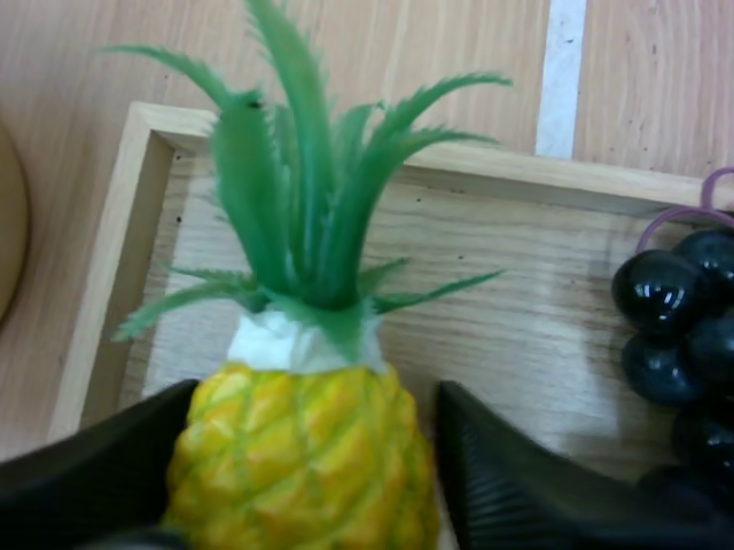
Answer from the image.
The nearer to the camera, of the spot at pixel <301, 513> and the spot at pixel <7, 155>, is the spot at pixel <301, 513>.
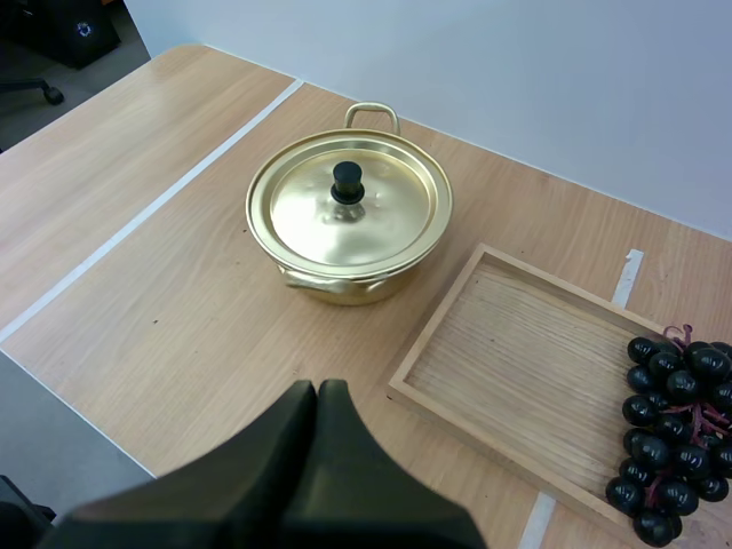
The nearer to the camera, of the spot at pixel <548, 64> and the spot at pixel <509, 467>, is the spot at pixel <509, 467>.
